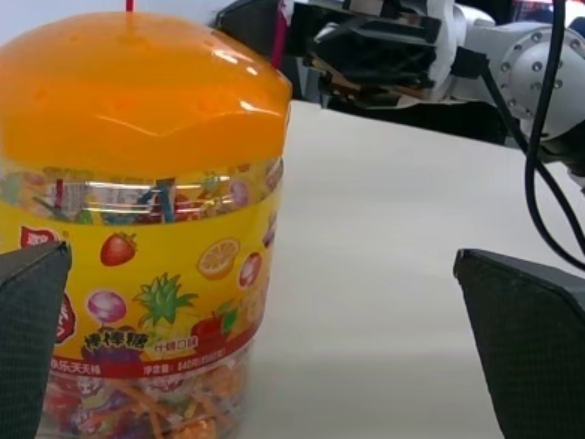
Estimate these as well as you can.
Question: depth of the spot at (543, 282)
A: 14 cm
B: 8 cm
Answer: B

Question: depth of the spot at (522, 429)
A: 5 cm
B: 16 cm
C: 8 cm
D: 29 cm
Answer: C

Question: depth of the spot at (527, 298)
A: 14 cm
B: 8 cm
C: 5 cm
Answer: B

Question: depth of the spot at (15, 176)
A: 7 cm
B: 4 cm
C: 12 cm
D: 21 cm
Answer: D

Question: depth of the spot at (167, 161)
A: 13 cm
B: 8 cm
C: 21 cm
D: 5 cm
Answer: C

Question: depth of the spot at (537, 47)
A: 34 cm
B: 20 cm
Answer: A

